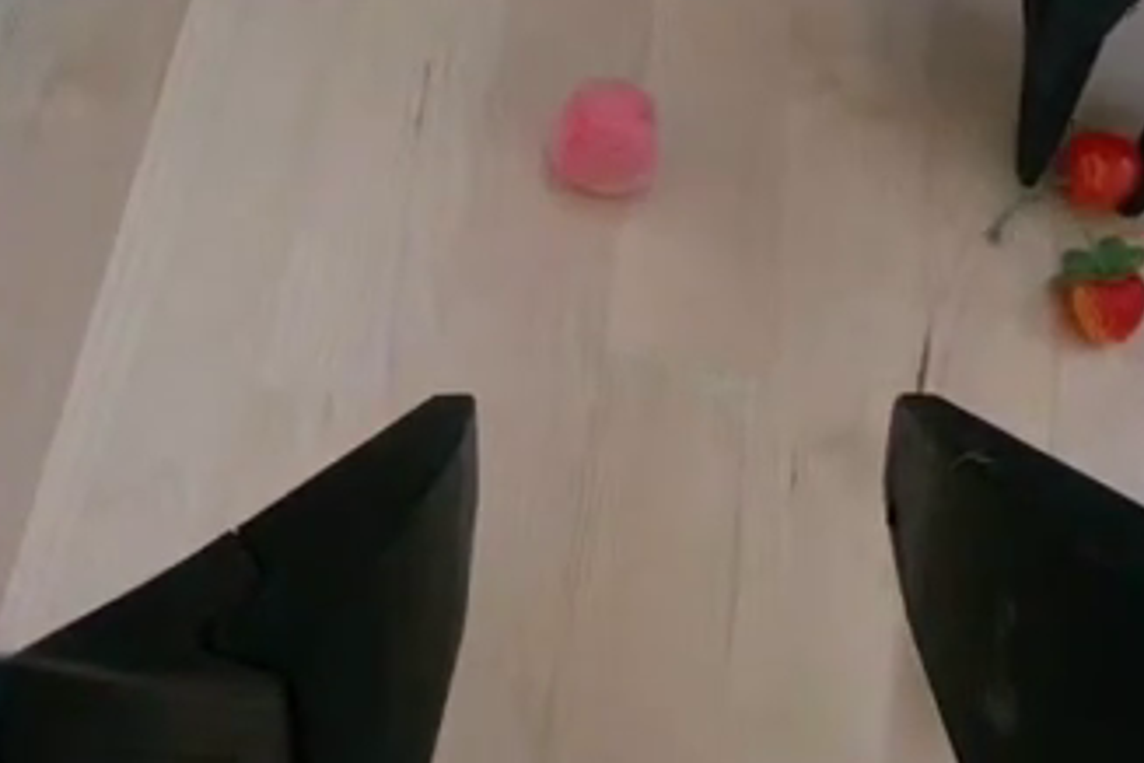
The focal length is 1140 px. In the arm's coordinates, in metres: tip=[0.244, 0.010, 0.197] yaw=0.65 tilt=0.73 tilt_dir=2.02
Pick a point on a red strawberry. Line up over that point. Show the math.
Red strawberry: pixel (1100, 278)
Where the gripper would land: (482, 606)
Gap right in the picture ≈ 0.187 m
Gap up in the picture ≈ 0.097 m
Picture right, in the arm's axes = (cos(yaw), sin(yaw)) = (cos(0.65), sin(0.65)) = (0.796, 0.605)
Picture up, in the arm's axes = (-sin(yaw), cos(yaw)) = (-0.605, 0.796)
Move = gap right × picture right + gap up × picture up = 0.187 × (0.796, 0.605) + 0.097 × (-0.605, 0.796) = (0.090, 0.190) m
New position = tip + move = (0.244, 0.010) + (0.090, 0.190) = (0.334, 0.200) m
Distance to move = √(0.090² + 0.190²) = 0.210 m
Lined up to begin with (within 0.02 m)? 0.210 ≥ 0.02, so no
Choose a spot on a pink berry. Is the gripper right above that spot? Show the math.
Pink berry: pixel (610, 120)
Where the gripper would land: (482, 606)
Gap right in the picture ≈ 0.030 m
Gap up in the picture ≈ 0.130 m
Picture right, in the arm's axes = (cos(yaw), sin(yaw)) = (cos(0.65), sin(0.65)) = (0.796, 0.605)
Picture up, in the arm's axes = (-sin(yaw), cos(yaw)) = (-0.605, 0.796)
Move = gap right × picture right + gap up × picture up = 0.030 × (0.796, 0.605) + 0.130 × (-0.605, 0.796) = (-0.055, 0.122) m
New position = tip + move = (0.244, 0.010) + (-0.055, 0.122) = (0.189, 0.132) m
Distance to move = √((-0.055)² + 0.122²) = 0.134 m
Lined up (within 0.02 m)? 0.134 ≥ 0.02, so no
